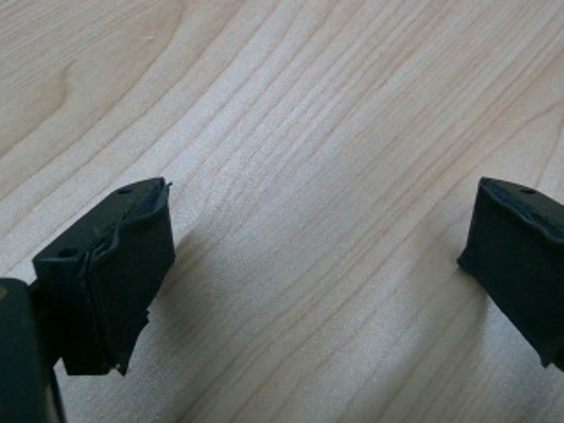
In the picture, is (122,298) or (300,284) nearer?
(122,298)

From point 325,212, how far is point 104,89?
0.275 feet

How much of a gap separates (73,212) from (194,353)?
5.4cm

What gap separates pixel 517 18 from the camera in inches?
5.33

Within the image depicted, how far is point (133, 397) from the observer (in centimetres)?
9.1

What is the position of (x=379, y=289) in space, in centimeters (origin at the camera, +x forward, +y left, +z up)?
(9.9, -2.5, -2.0)

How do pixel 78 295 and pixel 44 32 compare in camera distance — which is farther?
pixel 44 32

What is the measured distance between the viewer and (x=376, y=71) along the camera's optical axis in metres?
0.13

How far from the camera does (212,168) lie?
0.375 feet

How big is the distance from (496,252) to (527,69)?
0.275ft

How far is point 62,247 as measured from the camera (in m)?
0.07

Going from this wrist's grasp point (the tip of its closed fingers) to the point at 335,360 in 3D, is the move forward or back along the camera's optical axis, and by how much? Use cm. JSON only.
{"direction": "back", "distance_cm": 1.9}

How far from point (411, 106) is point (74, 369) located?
11.3cm

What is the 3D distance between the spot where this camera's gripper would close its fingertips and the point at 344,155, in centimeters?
2.0

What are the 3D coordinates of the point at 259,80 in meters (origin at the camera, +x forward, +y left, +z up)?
(0.127, 0.007, 0.044)

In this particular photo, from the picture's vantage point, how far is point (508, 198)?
0.07m

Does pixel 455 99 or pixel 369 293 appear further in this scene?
pixel 455 99

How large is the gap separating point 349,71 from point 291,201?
0.05 m

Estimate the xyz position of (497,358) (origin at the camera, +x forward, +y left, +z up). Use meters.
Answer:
(0.091, -0.053, -0.036)

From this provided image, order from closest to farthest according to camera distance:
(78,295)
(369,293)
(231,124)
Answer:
(78,295) < (369,293) < (231,124)

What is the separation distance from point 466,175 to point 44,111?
0.13m

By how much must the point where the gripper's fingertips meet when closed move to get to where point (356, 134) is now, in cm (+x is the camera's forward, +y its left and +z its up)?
(0.6, -1.0, 2.6)

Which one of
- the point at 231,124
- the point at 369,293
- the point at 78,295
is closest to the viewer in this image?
the point at 78,295

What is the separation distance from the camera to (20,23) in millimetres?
140

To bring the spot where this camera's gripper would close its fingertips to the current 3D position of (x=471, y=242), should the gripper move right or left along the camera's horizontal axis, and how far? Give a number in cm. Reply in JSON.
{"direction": "right", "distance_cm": 3.3}

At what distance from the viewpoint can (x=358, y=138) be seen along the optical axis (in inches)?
4.60

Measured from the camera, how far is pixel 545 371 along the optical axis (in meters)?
0.09
